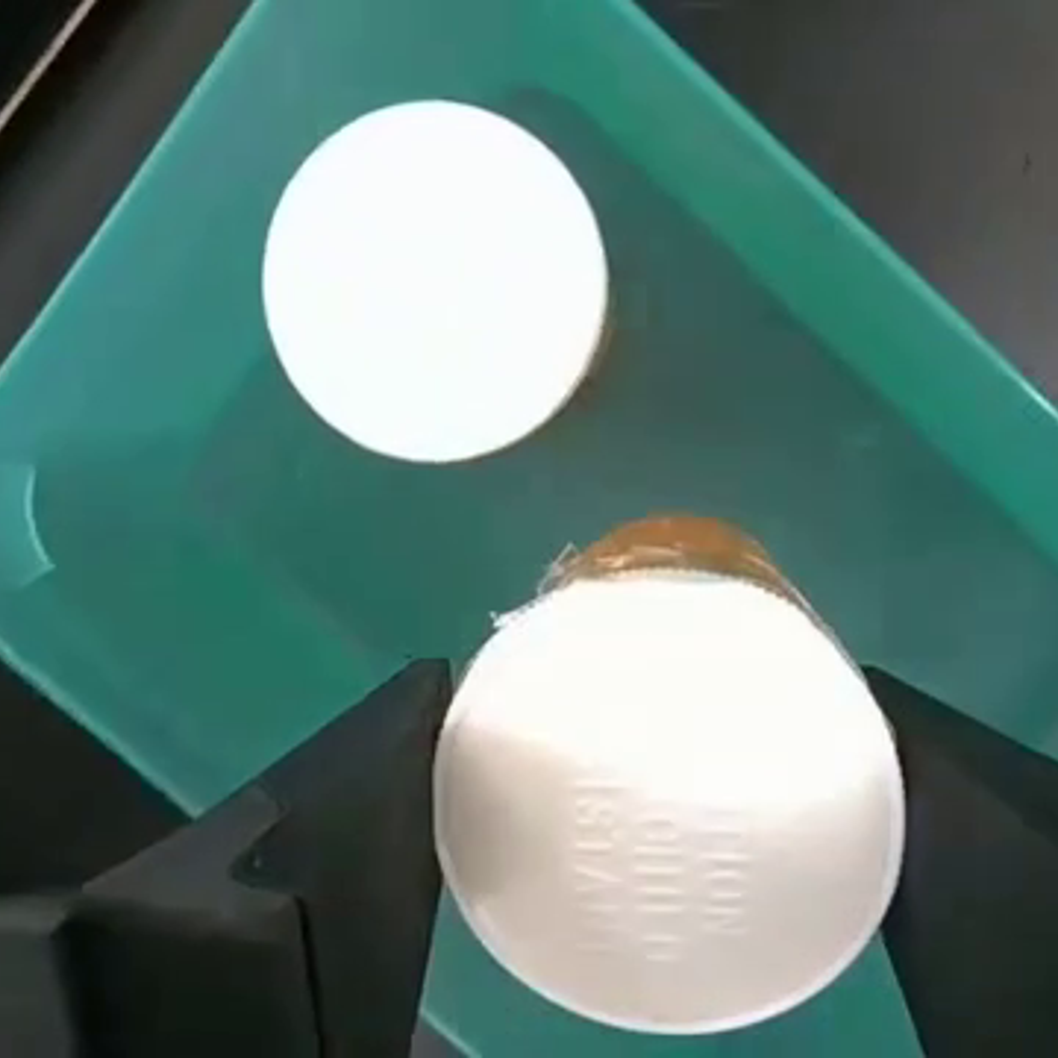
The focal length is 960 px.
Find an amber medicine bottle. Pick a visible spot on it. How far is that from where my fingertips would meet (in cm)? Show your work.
Where the fingertips would meet: at (649, 704), depth ≈ 11.0 cm
Amber medicine bottle: at (668, 818), depth ≈ 8.6 cm
Forward = object depth − fingertip depth = 8.6 − 11.0 = -2.4 cm
Right of the fingertips ≈ 0.0 cm
Down from the fingertips ≈ 0.6 cm
Straight-line distance = √(forward² + right² + down²) = √((-2.4)² + 0.0² + 0.6²) = 2.5 cm
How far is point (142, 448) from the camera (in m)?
0.182
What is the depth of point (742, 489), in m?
0.187
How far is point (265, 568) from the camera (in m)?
0.200
